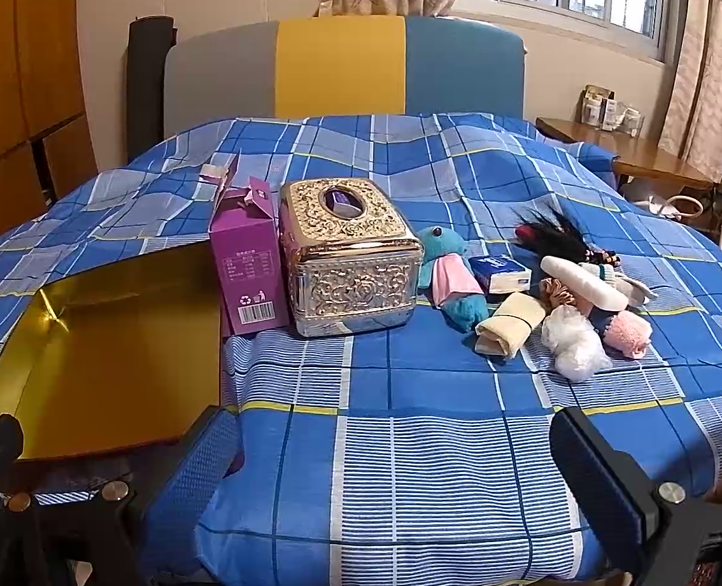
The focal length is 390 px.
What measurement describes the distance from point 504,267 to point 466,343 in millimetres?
108

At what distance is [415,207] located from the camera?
635 mm

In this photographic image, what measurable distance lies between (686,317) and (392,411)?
0.44 meters

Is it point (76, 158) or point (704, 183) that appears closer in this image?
point (704, 183)

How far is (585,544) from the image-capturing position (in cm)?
20.4

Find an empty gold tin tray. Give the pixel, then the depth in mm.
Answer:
(108, 358), 356 mm

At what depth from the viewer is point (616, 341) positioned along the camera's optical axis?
1.139 ft

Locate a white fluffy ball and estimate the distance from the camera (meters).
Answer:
(573, 342), 0.330 meters

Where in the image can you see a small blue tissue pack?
[501,273]

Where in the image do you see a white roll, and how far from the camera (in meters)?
(582, 283), 0.361 meters

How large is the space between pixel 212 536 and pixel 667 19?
2250mm

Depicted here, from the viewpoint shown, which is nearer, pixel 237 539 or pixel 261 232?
pixel 237 539

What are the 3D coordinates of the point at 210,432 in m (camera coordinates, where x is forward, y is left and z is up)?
(0.095, 0.041, -0.037)

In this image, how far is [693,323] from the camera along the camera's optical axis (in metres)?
0.39

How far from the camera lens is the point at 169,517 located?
6.9 centimetres

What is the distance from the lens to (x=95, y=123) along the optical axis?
1.25 metres

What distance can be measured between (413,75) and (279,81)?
0.39m

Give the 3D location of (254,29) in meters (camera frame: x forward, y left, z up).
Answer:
(0.964, 0.341, 0.798)

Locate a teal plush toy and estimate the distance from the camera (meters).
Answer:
(455, 275), 0.420 meters

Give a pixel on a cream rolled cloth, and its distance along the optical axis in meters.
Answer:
(509, 324), 0.356 meters

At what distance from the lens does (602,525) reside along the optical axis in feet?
0.21

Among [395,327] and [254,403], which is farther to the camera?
[395,327]

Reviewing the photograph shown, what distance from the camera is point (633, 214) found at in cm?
64.8
